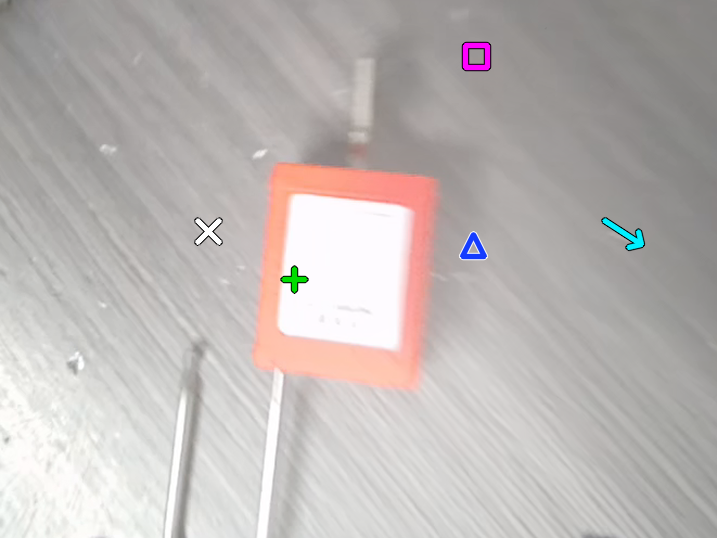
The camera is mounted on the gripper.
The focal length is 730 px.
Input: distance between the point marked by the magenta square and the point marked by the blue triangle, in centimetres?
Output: Taking depth into account, the point marked by the magenta square and the point marked by the blue triangle are 4.6 cm apart.
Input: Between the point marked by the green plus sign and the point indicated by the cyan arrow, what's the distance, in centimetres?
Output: A string stretched from the point marked by the green plus sign to the point indicated by the cyan arrow would measure 8.6 cm.
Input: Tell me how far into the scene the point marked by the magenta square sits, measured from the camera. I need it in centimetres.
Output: Relative to the camera, the point marked by the magenta square sits at a depth of 18.5 cm.
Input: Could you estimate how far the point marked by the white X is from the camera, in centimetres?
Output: Seen from the camera, the point marked by the white X lies at a depth of 19.6 cm.
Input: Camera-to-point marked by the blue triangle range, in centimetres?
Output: The distance from the camera to the point marked by the blue triangle is 18.7 cm.
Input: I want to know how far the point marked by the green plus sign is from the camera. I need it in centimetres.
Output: From where the picture was taken, the point marked by the green plus sign is about 17.3 cm away.
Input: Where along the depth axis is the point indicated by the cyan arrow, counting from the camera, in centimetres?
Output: The distance from the camera to the point indicated by the cyan arrow comes out to 18.2 cm.
